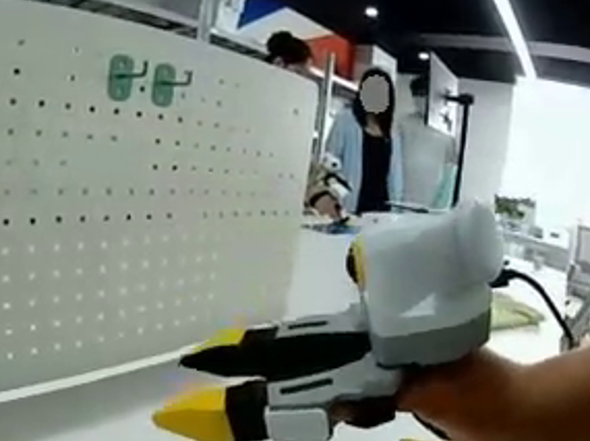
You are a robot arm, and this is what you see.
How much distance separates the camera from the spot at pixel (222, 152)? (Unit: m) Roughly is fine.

0.50 m.

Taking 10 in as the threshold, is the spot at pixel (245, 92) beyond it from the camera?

Yes.

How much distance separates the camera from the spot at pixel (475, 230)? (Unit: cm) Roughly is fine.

19 cm.

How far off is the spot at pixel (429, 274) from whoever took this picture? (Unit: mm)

192 mm.

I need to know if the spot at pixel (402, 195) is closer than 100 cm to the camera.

No.

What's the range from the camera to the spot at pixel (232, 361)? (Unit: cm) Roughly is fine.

26 cm.

